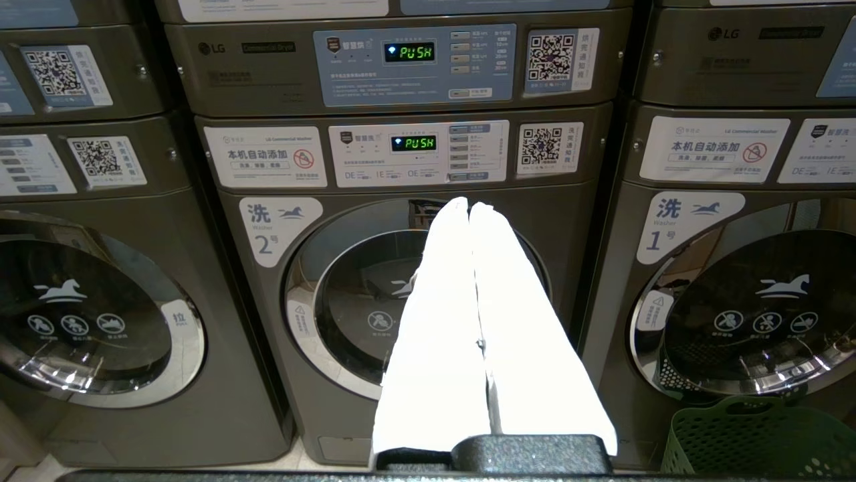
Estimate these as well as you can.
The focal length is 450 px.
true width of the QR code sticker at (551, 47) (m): 0.063
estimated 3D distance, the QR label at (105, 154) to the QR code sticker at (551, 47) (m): 0.723
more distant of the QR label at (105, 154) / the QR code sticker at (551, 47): QR label
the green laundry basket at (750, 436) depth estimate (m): 1.030
